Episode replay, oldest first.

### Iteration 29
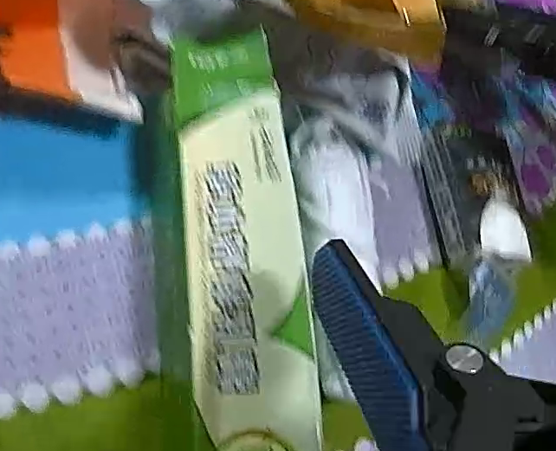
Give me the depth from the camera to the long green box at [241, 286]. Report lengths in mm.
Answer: roughly 139 millimetres

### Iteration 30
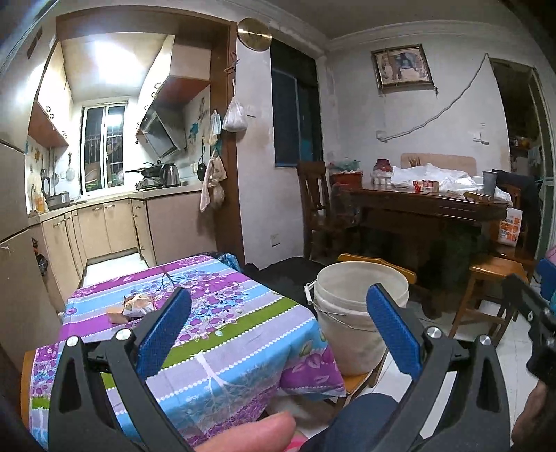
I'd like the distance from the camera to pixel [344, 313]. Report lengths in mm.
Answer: roughly 418 millimetres
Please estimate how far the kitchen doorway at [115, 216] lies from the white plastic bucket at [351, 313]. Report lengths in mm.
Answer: roughly 2905 millimetres
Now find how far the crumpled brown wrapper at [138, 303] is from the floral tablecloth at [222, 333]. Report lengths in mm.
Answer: roughly 218 millimetres
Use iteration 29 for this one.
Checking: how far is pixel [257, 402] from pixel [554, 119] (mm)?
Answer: roughly 279 millimetres
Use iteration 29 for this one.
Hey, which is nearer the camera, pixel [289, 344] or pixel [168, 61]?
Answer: pixel [289, 344]
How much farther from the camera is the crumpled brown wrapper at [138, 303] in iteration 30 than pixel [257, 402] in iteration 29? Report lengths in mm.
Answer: 266 millimetres
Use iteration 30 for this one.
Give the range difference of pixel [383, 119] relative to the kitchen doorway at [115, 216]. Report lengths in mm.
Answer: roughly -381 millimetres
